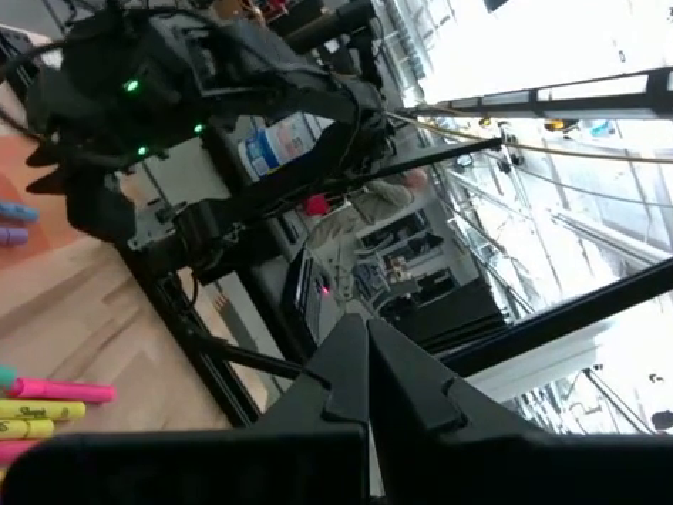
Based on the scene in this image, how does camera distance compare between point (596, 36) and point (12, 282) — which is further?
point (596, 36)

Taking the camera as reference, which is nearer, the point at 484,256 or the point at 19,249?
the point at 19,249

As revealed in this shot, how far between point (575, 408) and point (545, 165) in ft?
7.886

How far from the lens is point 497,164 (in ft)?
15.723

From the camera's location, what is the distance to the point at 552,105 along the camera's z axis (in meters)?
2.847

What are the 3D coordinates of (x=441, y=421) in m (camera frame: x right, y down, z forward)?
(0.014, 0.023, 0.061)

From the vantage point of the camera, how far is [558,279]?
14.884 ft

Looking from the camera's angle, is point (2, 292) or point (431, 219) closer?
point (2, 292)

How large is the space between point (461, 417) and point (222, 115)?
38.2cm

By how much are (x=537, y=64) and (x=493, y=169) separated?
1324 mm

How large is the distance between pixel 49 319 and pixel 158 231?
10.01 inches

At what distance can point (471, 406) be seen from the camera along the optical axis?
2.56 inches

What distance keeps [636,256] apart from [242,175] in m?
3.565

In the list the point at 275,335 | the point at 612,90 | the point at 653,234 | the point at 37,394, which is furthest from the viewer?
the point at 653,234

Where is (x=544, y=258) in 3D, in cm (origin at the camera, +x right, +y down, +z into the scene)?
(208.9, 5.8, 465.7)

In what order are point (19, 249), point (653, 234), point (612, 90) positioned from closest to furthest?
point (19, 249) → point (612, 90) → point (653, 234)

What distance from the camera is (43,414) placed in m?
0.425

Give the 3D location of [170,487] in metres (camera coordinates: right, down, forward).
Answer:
(-0.013, 0.019, 0.036)

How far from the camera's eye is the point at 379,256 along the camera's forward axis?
470.0 cm

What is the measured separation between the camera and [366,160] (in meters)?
0.625

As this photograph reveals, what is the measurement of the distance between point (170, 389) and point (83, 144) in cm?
39.5

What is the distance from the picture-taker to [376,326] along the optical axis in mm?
100

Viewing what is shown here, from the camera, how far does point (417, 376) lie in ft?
0.247
